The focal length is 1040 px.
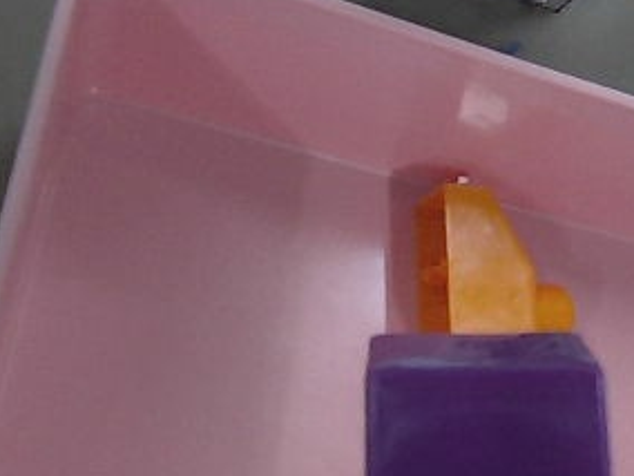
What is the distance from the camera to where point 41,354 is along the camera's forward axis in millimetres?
361

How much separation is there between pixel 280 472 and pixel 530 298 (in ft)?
0.374

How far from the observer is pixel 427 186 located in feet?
1.390

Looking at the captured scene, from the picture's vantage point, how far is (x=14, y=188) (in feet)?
0.901

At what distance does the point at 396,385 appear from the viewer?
0.428 ft

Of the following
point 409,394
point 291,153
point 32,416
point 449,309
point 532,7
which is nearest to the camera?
point 409,394

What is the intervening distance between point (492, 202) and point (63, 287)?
16.0cm

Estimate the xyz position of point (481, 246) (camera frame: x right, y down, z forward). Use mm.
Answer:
(62, 3, 389)

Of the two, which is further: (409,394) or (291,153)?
(291,153)

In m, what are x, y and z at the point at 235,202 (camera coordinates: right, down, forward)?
(-0.030, -0.013, 0.396)

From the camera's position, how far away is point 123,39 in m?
0.350

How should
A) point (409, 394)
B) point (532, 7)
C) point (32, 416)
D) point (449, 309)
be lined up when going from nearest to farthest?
1. point (409, 394)
2. point (32, 416)
3. point (449, 309)
4. point (532, 7)

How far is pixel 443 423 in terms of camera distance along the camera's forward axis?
0.422 ft

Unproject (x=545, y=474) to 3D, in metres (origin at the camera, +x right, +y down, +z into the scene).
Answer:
(0.028, 0.029, 0.126)

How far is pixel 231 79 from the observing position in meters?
0.365

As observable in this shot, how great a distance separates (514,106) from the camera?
1.161 feet

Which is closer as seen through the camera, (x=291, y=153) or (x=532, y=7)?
(x=291, y=153)

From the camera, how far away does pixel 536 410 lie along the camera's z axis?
0.418ft

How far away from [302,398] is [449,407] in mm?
261

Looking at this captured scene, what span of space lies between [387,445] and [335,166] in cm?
28.9

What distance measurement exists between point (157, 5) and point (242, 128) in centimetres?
8.0

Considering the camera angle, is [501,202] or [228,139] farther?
[501,202]

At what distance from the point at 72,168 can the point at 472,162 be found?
0.485ft
